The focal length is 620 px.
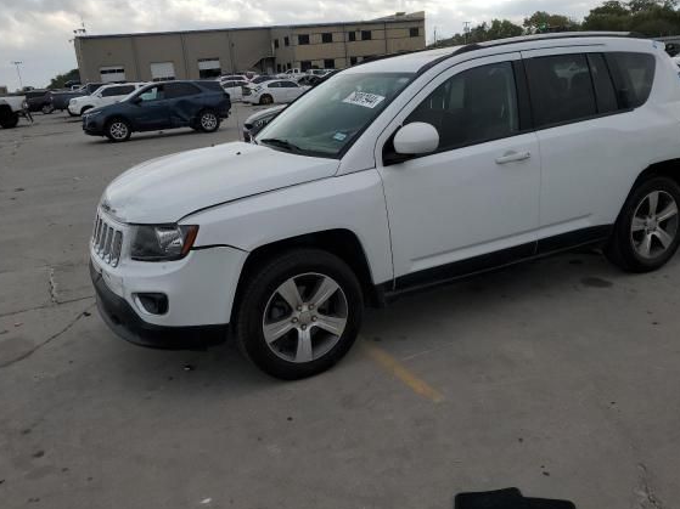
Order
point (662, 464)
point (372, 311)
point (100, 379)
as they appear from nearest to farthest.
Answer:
point (662, 464)
point (100, 379)
point (372, 311)

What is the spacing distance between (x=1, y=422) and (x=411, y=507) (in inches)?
92.6

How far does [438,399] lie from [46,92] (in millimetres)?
47217

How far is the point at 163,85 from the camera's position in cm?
1915

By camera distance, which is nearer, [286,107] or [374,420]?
[374,420]

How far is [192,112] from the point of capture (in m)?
19.4

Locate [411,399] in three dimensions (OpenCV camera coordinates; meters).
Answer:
(0.39, 0.79, 3.39)

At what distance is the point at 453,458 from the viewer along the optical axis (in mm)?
2865

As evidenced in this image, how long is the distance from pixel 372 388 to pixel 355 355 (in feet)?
1.44

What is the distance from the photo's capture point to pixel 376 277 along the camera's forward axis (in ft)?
12.1

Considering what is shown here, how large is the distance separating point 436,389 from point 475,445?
55 cm

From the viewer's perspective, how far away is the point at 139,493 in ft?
9.23

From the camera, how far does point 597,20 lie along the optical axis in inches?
2941

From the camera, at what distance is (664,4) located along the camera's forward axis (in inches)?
3060

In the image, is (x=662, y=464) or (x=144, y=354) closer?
(x=662, y=464)

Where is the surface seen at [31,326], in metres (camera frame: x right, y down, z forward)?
(-2.34, 0.54, 4.78)

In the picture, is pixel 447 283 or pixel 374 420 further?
pixel 447 283

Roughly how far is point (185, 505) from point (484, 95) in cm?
296

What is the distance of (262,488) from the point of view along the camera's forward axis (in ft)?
9.10

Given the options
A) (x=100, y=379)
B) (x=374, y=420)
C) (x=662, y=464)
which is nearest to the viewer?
(x=662, y=464)

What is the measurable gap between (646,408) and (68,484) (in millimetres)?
2836

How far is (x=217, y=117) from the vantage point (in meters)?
20.0

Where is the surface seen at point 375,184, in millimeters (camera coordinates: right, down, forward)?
(204, -407, 3566)
